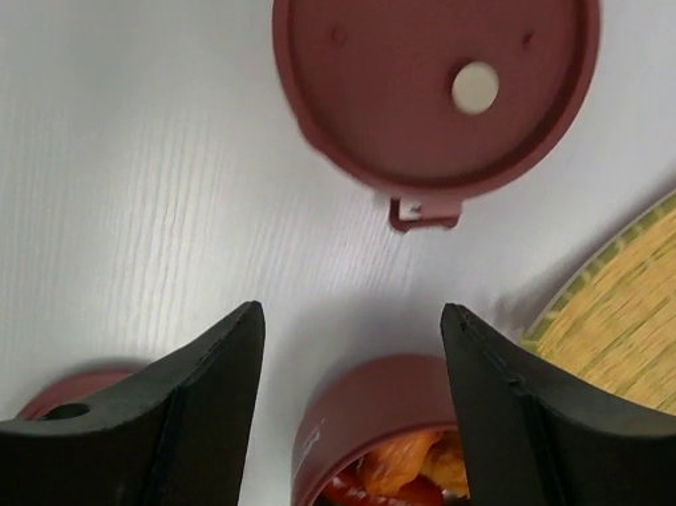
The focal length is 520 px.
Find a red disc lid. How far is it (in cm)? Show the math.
Location: (436, 49)
Opposite edges: (278, 61), (594, 61)
Size in the image = 594 - 278 = 316 px
Actual size: about 14.2 cm
Distance from the camera = focal length * actual size / size in the image = 520 * 14.2 / 316 = 23.4 cm
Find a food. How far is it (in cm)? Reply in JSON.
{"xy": [401, 481], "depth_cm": 31.4}
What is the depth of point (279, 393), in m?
0.33
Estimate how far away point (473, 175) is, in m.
0.24
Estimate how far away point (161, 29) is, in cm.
26.8
